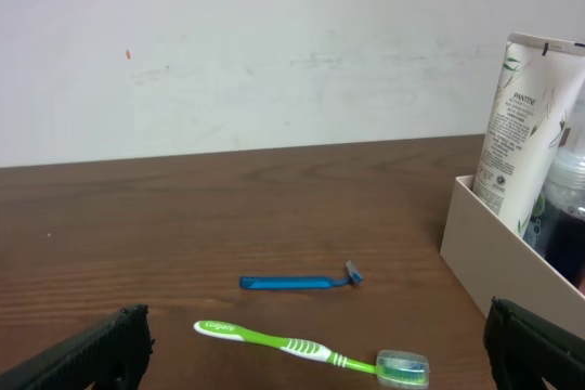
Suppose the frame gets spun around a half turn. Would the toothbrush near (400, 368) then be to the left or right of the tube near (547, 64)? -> right
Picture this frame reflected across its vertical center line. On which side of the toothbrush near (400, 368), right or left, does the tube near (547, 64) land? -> left
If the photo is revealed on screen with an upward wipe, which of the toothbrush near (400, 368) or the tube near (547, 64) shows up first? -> the toothbrush
